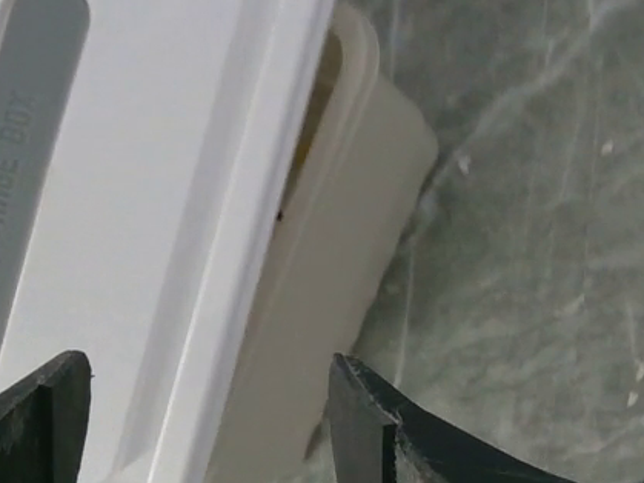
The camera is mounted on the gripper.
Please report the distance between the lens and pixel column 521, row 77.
Pixel column 521, row 77 appears at a camera distance of 406 millimetres.
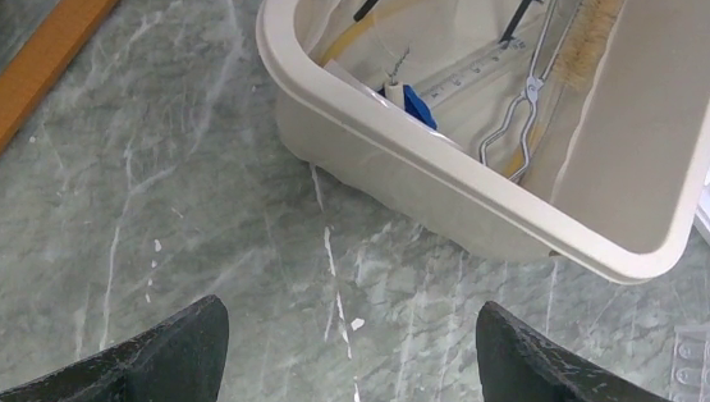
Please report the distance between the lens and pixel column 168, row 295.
Pixel column 168, row 295 appears at a camera distance of 320 millimetres.
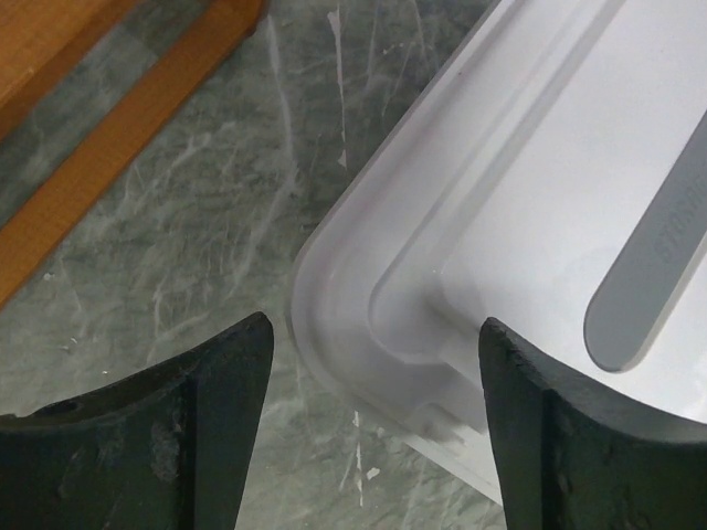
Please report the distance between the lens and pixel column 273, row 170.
Pixel column 273, row 170 appears at a camera distance of 282 millimetres.
